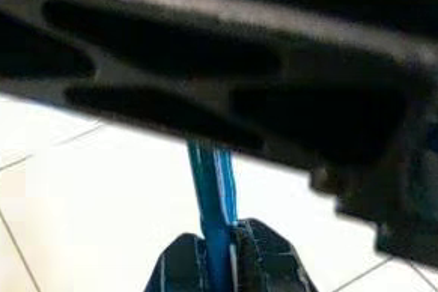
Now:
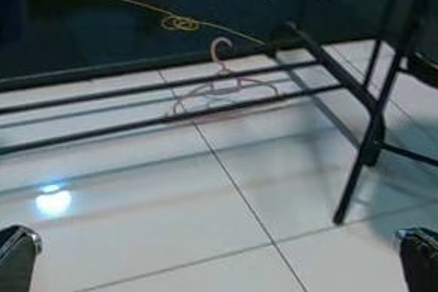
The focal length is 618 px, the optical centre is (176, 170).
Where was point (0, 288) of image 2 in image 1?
on the gripper
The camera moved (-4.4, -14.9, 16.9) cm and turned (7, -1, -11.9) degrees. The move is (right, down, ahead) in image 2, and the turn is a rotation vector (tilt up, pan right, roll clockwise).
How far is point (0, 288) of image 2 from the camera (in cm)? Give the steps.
In image 1: it moves with the camera, so can't triangulate
Depth ≈ 9.0 cm
